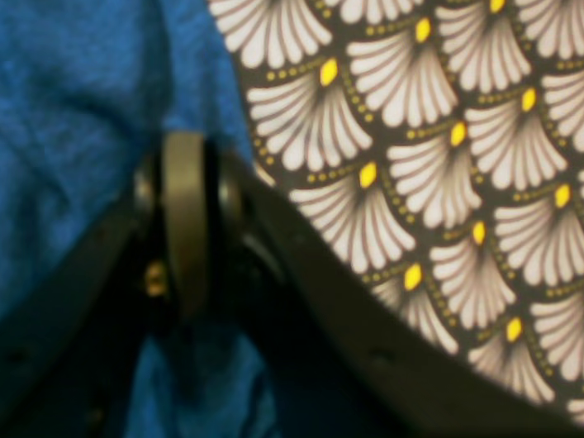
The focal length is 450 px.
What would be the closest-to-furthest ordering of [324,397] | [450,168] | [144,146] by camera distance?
[324,397] → [144,146] → [450,168]

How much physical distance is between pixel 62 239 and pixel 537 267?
128mm

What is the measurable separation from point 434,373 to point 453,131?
8.8cm

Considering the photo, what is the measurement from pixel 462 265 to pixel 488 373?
0.031 metres

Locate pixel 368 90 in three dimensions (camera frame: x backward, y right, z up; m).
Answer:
(-0.124, 0.019, 0.034)

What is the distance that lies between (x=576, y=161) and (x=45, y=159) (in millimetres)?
144

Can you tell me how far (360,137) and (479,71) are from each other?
38mm

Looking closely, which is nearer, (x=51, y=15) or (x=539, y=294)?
(x=51, y=15)

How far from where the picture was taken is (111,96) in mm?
105

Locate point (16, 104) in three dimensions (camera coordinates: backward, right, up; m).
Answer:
(-0.100, -0.067, 0.028)

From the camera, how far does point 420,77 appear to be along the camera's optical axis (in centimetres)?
12.8

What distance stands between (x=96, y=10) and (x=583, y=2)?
0.134 m

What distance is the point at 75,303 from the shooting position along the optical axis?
6.2 cm

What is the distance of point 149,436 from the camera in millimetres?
105

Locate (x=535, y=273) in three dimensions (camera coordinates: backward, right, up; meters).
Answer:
(-0.140, 0.065, -0.015)

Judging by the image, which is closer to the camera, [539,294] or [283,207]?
[283,207]

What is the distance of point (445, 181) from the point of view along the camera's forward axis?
13.1 cm

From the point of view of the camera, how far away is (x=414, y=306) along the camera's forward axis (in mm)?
130

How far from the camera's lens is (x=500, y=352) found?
0.139 m

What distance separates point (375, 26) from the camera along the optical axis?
0.123m

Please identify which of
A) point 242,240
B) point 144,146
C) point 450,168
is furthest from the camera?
point 450,168

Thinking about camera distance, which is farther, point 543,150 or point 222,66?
point 543,150

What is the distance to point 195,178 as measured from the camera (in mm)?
92
